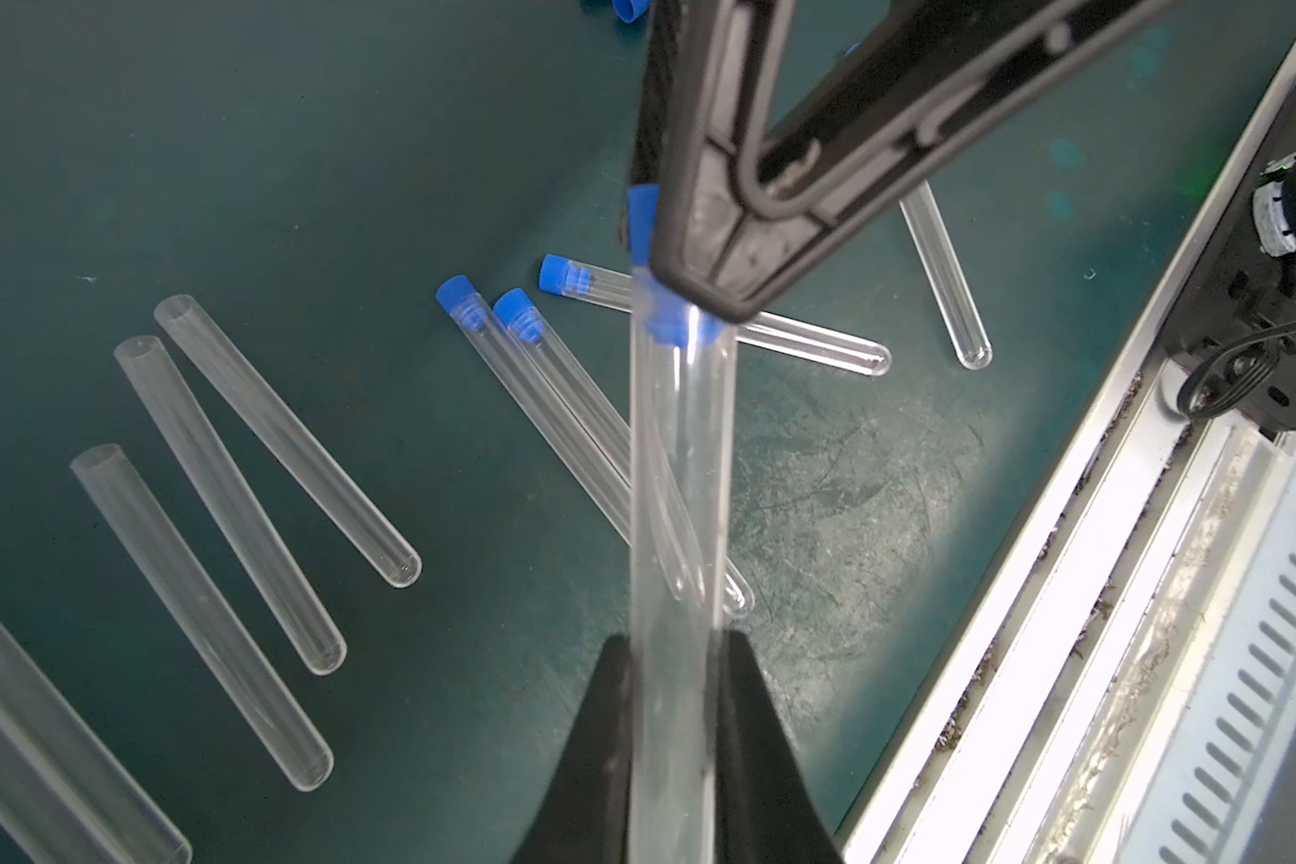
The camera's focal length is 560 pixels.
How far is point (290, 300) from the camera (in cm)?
23.9
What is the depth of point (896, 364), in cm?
25.7
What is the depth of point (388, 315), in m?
0.242
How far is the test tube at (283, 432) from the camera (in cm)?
23.0
